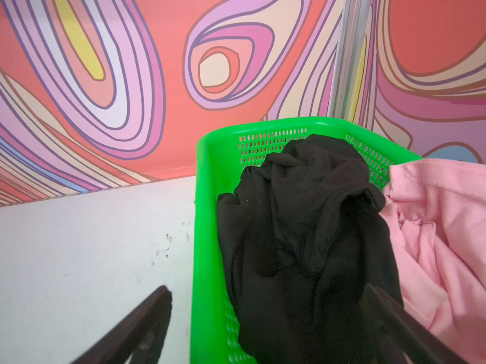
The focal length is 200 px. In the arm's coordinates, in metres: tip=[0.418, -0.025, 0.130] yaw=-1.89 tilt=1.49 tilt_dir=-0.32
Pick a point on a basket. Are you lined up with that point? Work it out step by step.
Basket: at (205, 220)
Where the gripper would land, going straight down: (265, 353)
Error right in the picture ≈ -0.048 m
Error up in the picture ≈ 0.074 m
Picture right, in the arm's axes = (cos(yaw), sin(yaw)) = (cos(-1.89), sin(-1.89)) = (-0.314, -0.949)
Picture up, in the arm's axes = (-sin(yaw), cos(yaw)) = (0.949, -0.314)
Move = error right * picture right + error up * picture up = -0.048 * (-0.314, -0.949) + 0.074 * (0.949, -0.314) = (0.085, 0.022) m
New position = tip + move = (0.418, -0.025) + (0.085, 0.022) = (0.503, -0.003) m
Length of the move = sqrt(0.085^2 + 0.022^2) = 0.088 m
Lined up (within 0.02 m)? 0.088 >= 0.02, so no
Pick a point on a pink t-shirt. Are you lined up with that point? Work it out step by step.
Pink t-shirt: at (441, 236)
Where the gripper would land, going straight down: (265, 353)
Error right in the picture ≈ 0.179 m
Error up in the picture ≈ 0.093 m
Picture right, in the arm's axes = (cos(yaw), sin(yaw)) = (cos(-1.89), sin(-1.89)) = (-0.314, -0.949)
Picture up, in the arm's axes = (-sin(yaw), cos(yaw)) = (0.949, -0.314)
Move = error right * picture right + error up * picture up = 0.179 * (-0.314, -0.949) + 0.093 * (0.949, -0.314) = (0.032, -0.199) m
New position = tip + move = (0.418, -0.025) + (0.032, -0.199) = (0.450, -0.224) m
Length of the move = sqrt(0.032^2 + (-0.199)^2) = 0.202 m
Lined up (within 0.02 m)? 0.202 >= 0.02, so no
